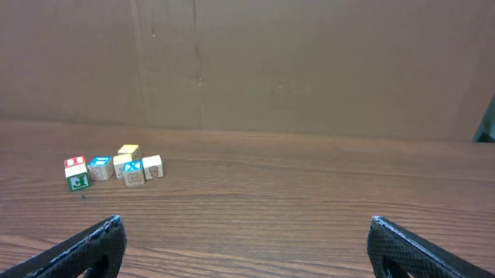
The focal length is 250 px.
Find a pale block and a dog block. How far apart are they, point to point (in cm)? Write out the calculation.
Pale block: at (133, 174), depth ≈ 41.6 cm
Dog block: at (151, 161), depth ≈ 44.1 cm
Offset across the image ≈ 2.8 cm
Depth offset = 44.1 - 41.6 = 2.5 cm
Total distance = √(offset across the image² + depth offset²) = √(2.8² + 2.5²) = 3.8 cm
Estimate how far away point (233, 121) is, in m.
0.633
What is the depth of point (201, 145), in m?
0.564
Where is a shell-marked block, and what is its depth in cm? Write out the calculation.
Location: (76, 172)
Opposite edges: (74, 166), (80, 188)
Size in the image = √((80 - 74)² + (188 - 166)²) = 23 px
Real size ≈ 3.9 cm
Depth = focal length · real size / size in the image = 250 · 3.9 / 23 = 42.4 cm
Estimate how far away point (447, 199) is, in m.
0.401
